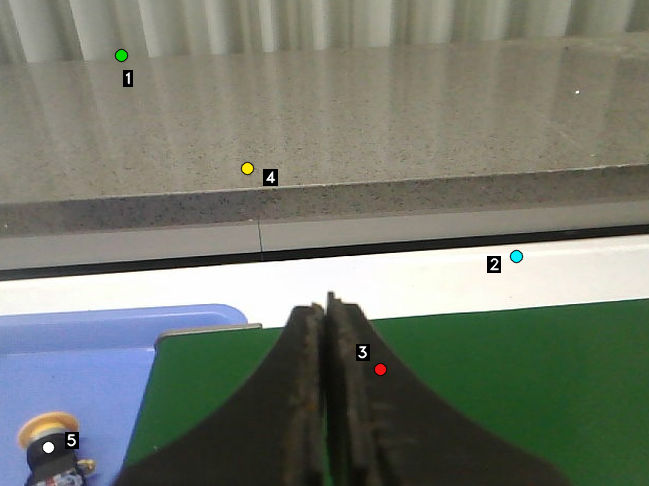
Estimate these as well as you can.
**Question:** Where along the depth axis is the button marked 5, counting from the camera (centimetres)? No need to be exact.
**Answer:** 35 cm

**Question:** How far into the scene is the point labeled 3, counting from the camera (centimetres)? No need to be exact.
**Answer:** 9 cm

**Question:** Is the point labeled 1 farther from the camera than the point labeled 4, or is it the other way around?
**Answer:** the point labeled 1

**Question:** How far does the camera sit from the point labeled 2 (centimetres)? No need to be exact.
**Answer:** 55 cm

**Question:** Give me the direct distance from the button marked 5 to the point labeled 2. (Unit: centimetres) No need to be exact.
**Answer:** 46 cm

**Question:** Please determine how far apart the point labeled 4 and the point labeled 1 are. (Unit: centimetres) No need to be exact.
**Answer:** 62 cm

